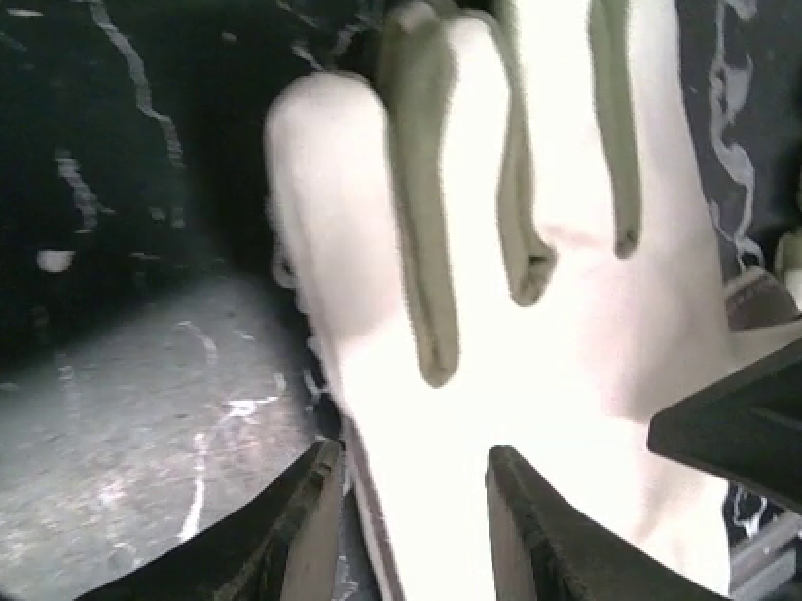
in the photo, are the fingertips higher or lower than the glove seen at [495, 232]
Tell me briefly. In the photo, the fingertips appear lower than the glove seen at [495, 232].
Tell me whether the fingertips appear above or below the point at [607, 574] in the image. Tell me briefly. In the image, the fingertips are above the point at [607, 574].
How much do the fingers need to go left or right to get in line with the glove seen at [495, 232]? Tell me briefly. 2.0 centimeters right, more or less.
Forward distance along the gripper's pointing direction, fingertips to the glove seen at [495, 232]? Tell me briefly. About 7.1 centimeters.
